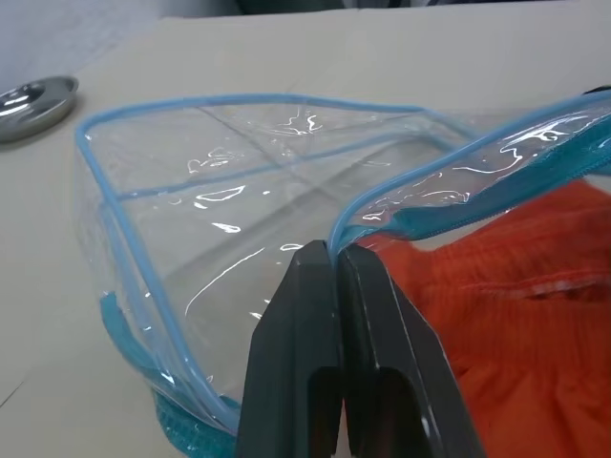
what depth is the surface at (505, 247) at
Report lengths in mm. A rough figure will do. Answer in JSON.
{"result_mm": 164}
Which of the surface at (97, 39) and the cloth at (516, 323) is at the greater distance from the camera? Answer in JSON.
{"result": "surface at (97, 39)"}
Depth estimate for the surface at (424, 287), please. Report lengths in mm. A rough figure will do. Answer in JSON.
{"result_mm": 162}
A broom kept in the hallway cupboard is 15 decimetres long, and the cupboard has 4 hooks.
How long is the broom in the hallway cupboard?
The broom is 15 decimetres long.
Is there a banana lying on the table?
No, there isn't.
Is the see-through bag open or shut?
Open
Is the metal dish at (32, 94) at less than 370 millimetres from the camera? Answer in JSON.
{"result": false}
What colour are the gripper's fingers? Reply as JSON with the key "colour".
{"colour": "black"}
